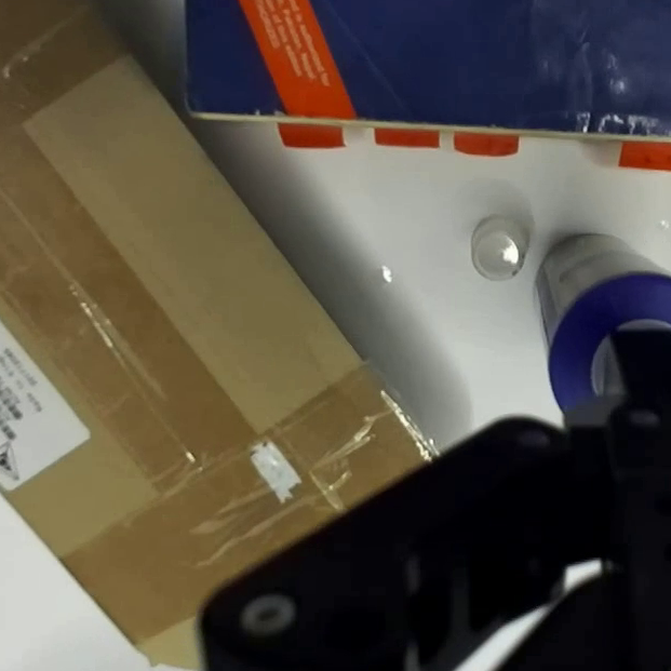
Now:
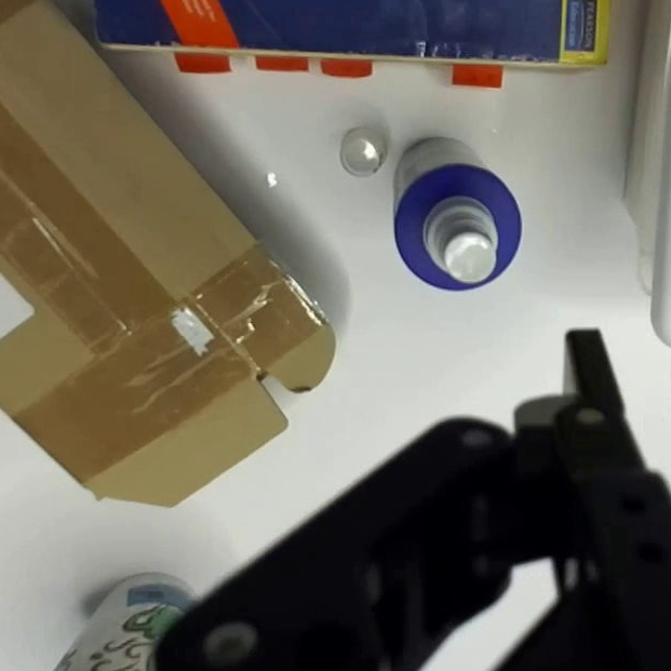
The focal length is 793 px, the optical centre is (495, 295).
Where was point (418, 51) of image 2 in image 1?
[580, 125]
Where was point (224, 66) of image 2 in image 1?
[336, 140]
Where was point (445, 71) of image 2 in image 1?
[611, 150]
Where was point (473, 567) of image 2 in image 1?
on the gripper
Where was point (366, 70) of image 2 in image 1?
[511, 147]
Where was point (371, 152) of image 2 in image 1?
[511, 250]
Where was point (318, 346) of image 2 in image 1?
hidden
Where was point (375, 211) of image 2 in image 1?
[512, 323]
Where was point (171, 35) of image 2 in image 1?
[274, 102]
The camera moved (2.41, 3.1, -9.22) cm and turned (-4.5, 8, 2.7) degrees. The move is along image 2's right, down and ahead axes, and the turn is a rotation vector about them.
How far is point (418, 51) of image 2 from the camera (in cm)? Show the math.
Same point in image 1: (580, 125)
Lens distortion: small
Without the rotation = (580, 125) rotated by (4.5, -8, -2.7) degrees = (460, 58)
Parallax in x = 460 - 418 = 42 px
Pixels from centre = 460 - 495 = -35 px
Depth = (focal length * move right - pixels from centre * move ahead) / parallax = (793 * 2.41 - (-35) * (-9.22)) / 42 = (1911.13 - 322.7) / 42 = 1588.43 / 42 = 37.8 cm
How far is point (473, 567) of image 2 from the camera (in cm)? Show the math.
Same point in image 1: it moves with the camera, so can't triangulate
Depth ≈ 12.2 cm
